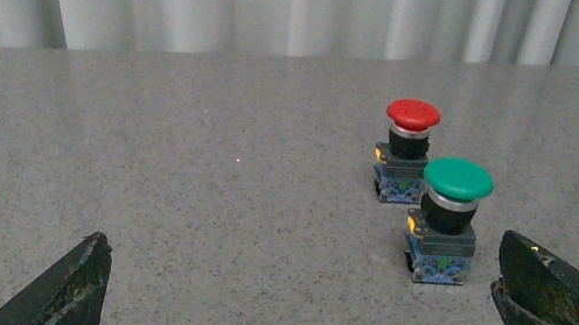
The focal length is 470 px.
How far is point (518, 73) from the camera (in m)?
0.641
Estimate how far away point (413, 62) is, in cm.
67.6
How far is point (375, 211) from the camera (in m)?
0.360
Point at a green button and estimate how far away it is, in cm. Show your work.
Pixel: (457, 178)
Edges: (426, 179), (492, 179)
Size in pixels = 492 - 426 = 66 px
Actual size ≈ 3.5 cm
Depth = focal length · actual size / size in pixels = 470 · 3.5 / 66 = 24.9 cm
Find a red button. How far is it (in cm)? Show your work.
Pixel: (412, 114)
Edges: (388, 115), (439, 115)
Size in pixels = 439 - 388 = 51 px
Actual size ≈ 3.6 cm
Depth = focal length · actual size / size in pixels = 470 · 3.6 / 51 = 33.2 cm
